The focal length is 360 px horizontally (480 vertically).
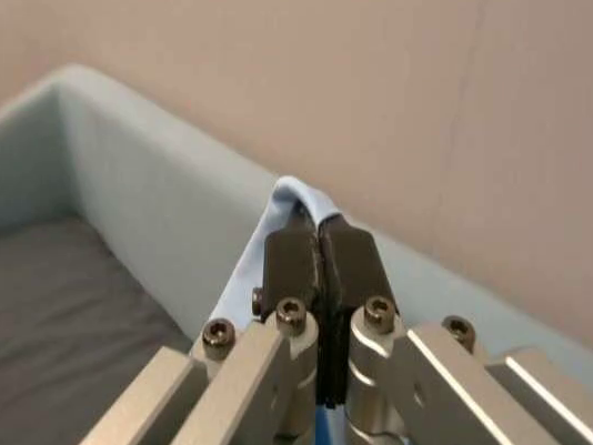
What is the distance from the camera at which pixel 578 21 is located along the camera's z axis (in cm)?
41.7

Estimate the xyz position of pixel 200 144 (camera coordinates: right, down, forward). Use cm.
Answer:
(-22.2, -13.4, 82.0)

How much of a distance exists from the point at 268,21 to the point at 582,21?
0.472 metres

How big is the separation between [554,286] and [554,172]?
0.121m

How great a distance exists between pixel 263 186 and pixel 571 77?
0.481 meters

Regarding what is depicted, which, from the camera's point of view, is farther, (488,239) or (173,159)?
(173,159)

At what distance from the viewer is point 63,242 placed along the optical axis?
1.063 meters

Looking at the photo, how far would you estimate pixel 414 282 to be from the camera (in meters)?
0.539

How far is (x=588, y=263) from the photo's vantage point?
47.5cm

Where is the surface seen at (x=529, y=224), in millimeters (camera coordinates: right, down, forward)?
(316, 2, 505)

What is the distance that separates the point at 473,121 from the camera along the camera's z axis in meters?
0.514

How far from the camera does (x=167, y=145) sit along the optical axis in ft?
2.731

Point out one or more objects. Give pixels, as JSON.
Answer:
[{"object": "shirt", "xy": [282, 201]}]

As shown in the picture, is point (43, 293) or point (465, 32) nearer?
point (465, 32)

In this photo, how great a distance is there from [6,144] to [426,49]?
1176 millimetres

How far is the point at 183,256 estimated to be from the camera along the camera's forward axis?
88.0cm

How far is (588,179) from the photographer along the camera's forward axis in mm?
451

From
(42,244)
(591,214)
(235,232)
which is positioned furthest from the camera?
(42,244)
